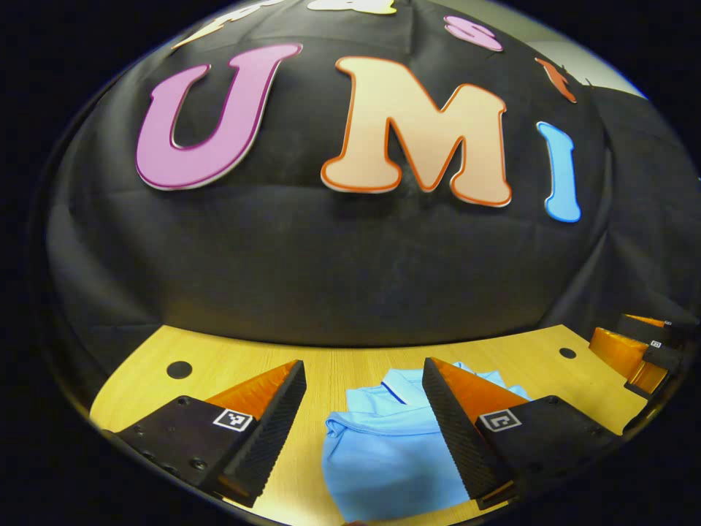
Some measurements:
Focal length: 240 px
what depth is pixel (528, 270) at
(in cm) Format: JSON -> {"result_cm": 37}
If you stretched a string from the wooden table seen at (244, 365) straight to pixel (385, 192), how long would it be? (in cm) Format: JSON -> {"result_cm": 39}
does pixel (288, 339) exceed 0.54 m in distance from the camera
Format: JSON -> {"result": false}
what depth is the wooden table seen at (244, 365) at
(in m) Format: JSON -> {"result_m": 0.33}
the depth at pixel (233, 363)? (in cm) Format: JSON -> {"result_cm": 33}
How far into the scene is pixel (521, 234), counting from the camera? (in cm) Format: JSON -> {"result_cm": 35}
